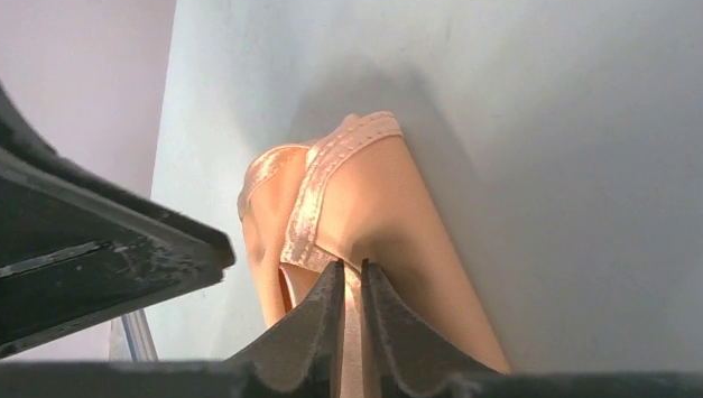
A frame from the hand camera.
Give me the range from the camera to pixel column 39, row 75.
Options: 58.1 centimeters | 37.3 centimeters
37.3 centimeters
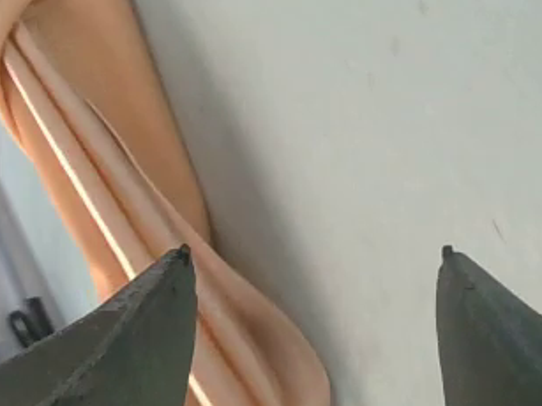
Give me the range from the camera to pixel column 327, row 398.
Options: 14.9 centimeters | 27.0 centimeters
27.0 centimeters
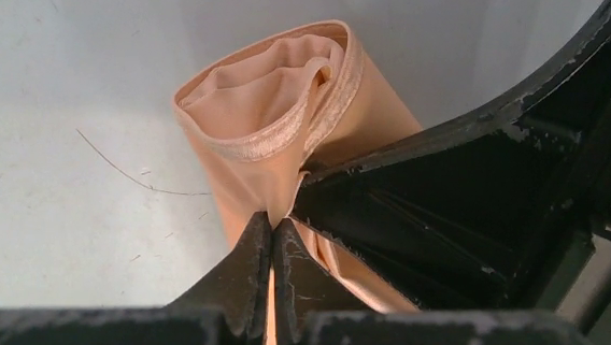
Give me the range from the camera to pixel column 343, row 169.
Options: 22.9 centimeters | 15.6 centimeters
15.6 centimeters
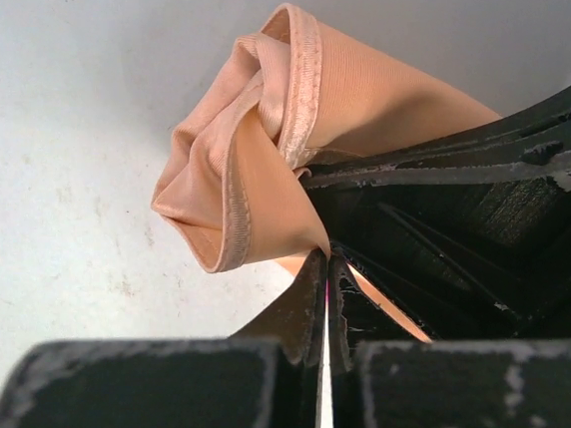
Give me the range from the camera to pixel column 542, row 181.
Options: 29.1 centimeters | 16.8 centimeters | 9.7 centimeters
9.7 centimeters
